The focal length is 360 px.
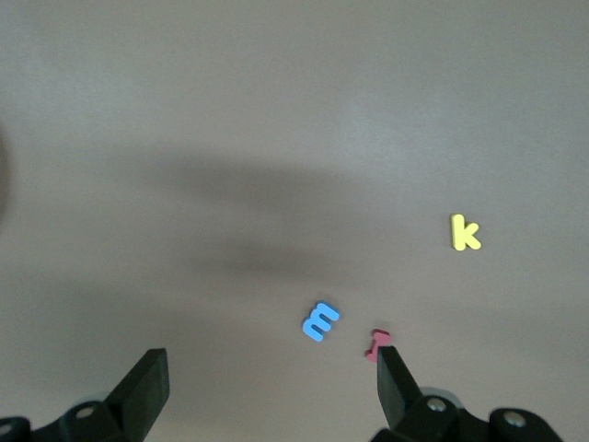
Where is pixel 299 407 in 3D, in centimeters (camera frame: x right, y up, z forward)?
(0.3, -19.4, 37.1)

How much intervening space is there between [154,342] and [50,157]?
21.6 cm

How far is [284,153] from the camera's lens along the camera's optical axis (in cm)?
32.8

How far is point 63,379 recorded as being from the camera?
1.302 ft

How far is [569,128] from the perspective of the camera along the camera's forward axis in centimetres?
29.9

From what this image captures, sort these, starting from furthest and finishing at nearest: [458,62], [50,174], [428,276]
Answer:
[50,174]
[428,276]
[458,62]

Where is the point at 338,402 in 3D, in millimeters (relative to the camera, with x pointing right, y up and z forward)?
(43, -186, 365)

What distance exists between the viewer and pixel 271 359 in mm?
365

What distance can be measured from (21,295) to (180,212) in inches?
8.24

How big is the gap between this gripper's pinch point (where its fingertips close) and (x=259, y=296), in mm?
193

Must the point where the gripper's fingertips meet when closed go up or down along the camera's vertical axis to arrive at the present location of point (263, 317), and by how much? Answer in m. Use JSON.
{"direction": "down", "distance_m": 0.035}

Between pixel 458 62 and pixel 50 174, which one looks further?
pixel 50 174

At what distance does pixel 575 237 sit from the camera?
0.313 m

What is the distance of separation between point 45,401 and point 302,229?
1.179ft

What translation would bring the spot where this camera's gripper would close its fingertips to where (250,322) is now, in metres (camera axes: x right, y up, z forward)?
(-0.035, -0.042, 0.197)

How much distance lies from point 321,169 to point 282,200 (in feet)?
0.150

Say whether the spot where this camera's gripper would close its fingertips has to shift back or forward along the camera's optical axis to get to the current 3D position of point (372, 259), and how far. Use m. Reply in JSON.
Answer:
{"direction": "forward", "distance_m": 0.173}

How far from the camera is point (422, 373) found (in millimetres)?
350

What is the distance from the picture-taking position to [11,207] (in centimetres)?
36.7

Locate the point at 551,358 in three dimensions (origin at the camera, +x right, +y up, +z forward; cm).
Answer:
(24.2, -12.9, 33.4)

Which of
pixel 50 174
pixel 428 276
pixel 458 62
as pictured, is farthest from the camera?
pixel 50 174

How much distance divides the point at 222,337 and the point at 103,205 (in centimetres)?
18.0

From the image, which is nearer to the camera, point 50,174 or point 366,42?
point 366,42

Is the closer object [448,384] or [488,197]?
[488,197]

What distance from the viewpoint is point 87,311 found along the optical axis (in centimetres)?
37.9

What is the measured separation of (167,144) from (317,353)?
0.827ft

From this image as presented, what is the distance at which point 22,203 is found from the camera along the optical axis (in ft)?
1.198
